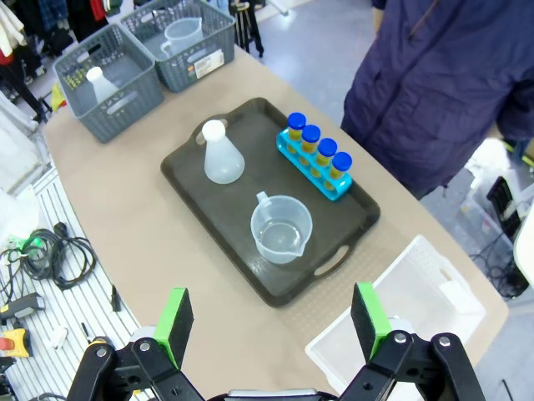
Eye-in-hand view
> What's the white flask near (223, 162)'s width, in millimetres?
about 64 mm
> Not the pixel distance, the real one: how far is the tray near (223, 208) from the white flask near (223, 162), in millimetres?
about 95 mm
> Given the jug near (184, 32) and the tray near (223, 208), return the one closer to the camera.
the tray
